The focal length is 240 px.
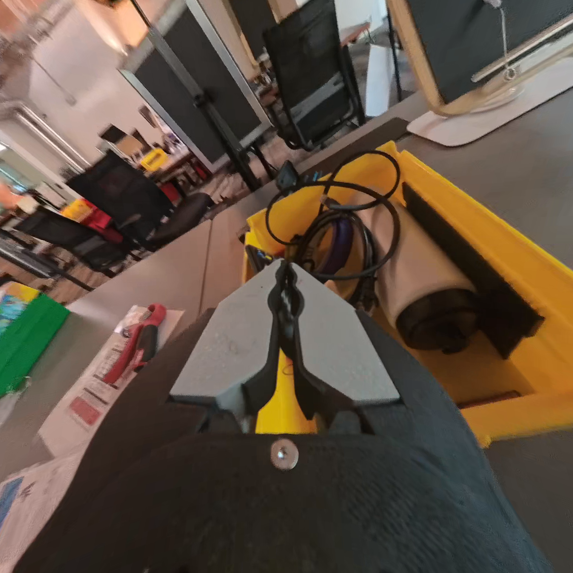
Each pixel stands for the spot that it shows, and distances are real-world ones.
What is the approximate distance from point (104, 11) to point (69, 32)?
76.5 centimetres

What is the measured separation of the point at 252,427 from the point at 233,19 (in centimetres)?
653.1

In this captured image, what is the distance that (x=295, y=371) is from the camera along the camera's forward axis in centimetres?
7.9

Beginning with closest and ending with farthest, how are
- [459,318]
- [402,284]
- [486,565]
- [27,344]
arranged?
[486,565], [459,318], [402,284], [27,344]

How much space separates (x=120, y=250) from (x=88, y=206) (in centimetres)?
76.0

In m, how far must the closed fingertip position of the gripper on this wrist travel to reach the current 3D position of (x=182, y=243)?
0.633

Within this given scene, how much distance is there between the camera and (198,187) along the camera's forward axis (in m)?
3.943

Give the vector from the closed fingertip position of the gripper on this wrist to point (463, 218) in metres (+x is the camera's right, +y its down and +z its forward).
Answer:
(0.145, -0.041, 0.045)

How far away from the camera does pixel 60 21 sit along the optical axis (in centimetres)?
428.9

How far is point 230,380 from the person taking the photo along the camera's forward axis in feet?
0.225

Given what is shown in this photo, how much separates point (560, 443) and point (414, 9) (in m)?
0.447

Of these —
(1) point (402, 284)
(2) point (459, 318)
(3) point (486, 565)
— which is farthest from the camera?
(1) point (402, 284)

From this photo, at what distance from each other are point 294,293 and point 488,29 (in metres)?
0.420

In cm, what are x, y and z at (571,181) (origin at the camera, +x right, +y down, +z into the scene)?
(31.4, -11.6, 26.5)

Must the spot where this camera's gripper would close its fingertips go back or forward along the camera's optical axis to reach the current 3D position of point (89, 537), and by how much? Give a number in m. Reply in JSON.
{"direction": "back", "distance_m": 0.113}

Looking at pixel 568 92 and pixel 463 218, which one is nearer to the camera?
pixel 463 218

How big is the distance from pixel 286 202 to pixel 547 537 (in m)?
0.361

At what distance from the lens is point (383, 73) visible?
194.8 centimetres

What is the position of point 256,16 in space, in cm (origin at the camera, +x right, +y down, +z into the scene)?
(-25.0, -227.6, 202.7)

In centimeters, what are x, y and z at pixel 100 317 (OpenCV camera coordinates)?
(-50.3, 8.4, 65.1)

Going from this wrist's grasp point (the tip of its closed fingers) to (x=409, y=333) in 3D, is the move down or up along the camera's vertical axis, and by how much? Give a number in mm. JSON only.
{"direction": "down", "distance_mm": 53}

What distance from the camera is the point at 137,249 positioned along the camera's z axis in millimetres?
2294

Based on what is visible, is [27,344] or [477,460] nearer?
[477,460]

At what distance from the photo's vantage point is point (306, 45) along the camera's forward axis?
4.450 ft

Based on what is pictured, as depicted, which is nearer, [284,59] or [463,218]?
[463,218]

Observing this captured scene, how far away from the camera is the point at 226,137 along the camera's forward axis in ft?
2.214

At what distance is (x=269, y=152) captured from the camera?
128.19 inches
